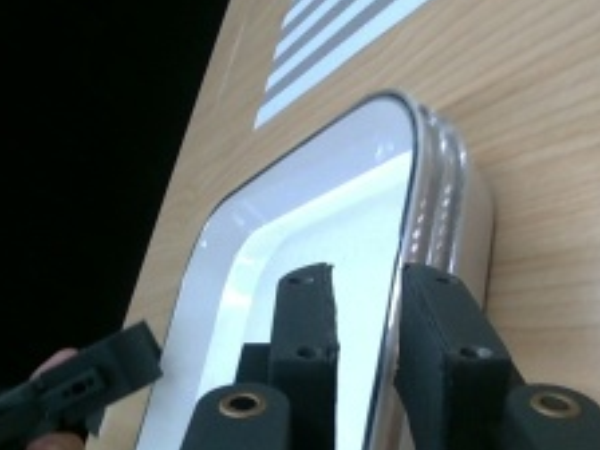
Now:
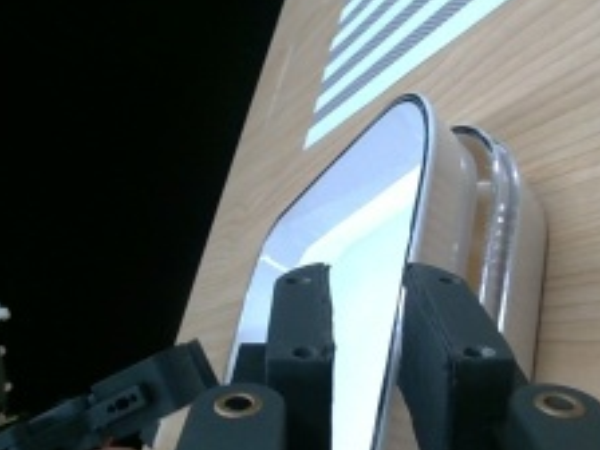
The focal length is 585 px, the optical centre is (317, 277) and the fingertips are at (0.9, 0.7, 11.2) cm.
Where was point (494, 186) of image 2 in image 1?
[440, 167]
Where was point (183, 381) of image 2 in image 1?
[136, 364]
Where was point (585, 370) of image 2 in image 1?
[529, 359]
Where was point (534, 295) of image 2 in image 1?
[480, 281]
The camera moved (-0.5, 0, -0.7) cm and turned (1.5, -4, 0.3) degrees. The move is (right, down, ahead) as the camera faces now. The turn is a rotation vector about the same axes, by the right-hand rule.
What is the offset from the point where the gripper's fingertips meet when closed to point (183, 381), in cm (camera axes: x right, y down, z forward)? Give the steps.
In image 1: (136, 364)
Lens distortion: small
Corrected for the turn = (136, 364) rotated by (-1.5, 4, -0.3) degrees = (180, 379)
Disparity in x = 180 - 183 = -3 px, too small to triangulate
Depth ~ 22.4 cm
Right of the camera = (x - centre x) * depth / focal length = (183 - 317) * 22.4 / 585 = -5.1 cm
Down from the camera = (y - centre y) * depth / focal length = (381 - 277) * 22.4 / 585 = 4.0 cm
Offset = (right, down, depth) - fingertips = (-5.1, 4.0, 22.4) - (0.9, 0.7, 11.2) = (-6.0, 3.3, 11.2) cm
Between the fingers? no
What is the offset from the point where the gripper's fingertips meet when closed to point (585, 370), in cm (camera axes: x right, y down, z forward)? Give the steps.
In image 1: (529, 359)
Lens distortion: small
Corrected for the turn = (529, 359) rotated by (-1.5, 4, -0.3) degrees = (578, 376)
Disparity in x = 578 - 585 = -7 px, too small to triangulate
Depth ~ 12.7 cm
Right of the camera = (x - centre x) * depth / focal length = (585 - 317) * 12.7 / 585 = 5.8 cm
Down from the camera = (y - centre y) * depth / focal length = (370 - 277) * 12.7 / 585 = 2.0 cm
Offset = (right, down, depth) - fingertips = (5.8, 2.0, 12.7) - (0.9, 0.7, 11.2) = (4.9, 1.3, 1.5) cm
Between the fingers? maybe
